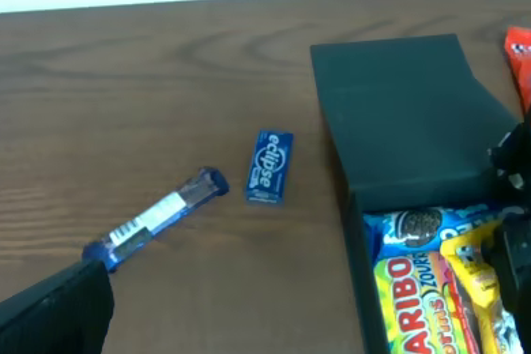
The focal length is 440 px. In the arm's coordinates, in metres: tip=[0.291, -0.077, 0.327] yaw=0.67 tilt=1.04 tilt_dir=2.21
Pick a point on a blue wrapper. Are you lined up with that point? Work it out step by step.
Blue wrapper: at (271, 157)
Going straight down, the gripper lands: below the image
Offset right in the image ≈ -0.026 m
Offset up in the image ≈ 0.207 m
Image right, in the arm's axes = (cos(yaw), sin(yaw)) = (cos(0.67), sin(0.67)) = (0.784, 0.621)
Image up, in the arm's axes = (-sin(yaw), cos(yaw)) = (-0.621, 0.784)
Move = offset right × image right + offset up × image up = -0.026 × (0.784, 0.621) + 0.207 × (-0.621, 0.784) = (-0.149, 0.146) m
New position = tip + move = (0.291, -0.077) + (-0.149, 0.146) = (0.142, 0.069) m
Distance to move = √((-0.149)² + 0.146²) = 0.209 m
Lined up (within 0.02 m)? 0.209 ≥ 0.02, so no
